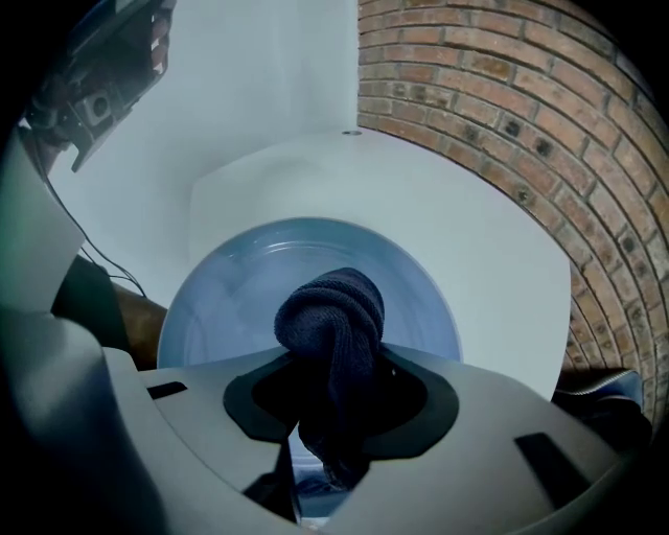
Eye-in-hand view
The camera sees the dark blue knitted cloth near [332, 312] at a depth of 8 cm.
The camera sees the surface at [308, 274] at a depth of 15 cm.
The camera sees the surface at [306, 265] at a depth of 16 cm.
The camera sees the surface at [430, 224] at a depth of 19 cm.
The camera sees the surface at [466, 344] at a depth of 11 cm.
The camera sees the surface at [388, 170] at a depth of 27 cm.
